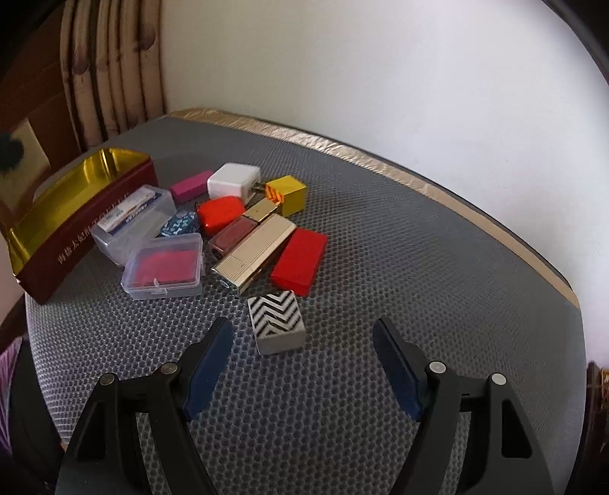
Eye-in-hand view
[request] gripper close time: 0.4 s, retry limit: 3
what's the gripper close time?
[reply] the gripper close time is 0.4 s.
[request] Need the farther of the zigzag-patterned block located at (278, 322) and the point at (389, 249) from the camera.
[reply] The point at (389, 249).
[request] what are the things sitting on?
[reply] they're on a grey textured surface with a gold-colored edge.
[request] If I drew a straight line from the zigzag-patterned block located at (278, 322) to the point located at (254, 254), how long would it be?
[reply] Roughly 7.0 centimetres.
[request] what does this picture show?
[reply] it shows a two-fingered gripper over a grey surface with small colorful blocks, clear plastic cases and an open gold-lined box.
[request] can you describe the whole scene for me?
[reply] a gripper with two dark fingers is reaching over a grey textured surface with a bunch of small items on it. there's a block with a black and white zigzag top between the fingers, and behind it a cluster of red, yellow, white and gold objects plus clear plastic cases. an open box with a shiny gold inside sits on the left, near a pale wall.
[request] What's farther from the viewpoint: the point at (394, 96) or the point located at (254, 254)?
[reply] The point at (394, 96).
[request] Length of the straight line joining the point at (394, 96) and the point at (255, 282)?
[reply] Roughly 48.3 centimetres.
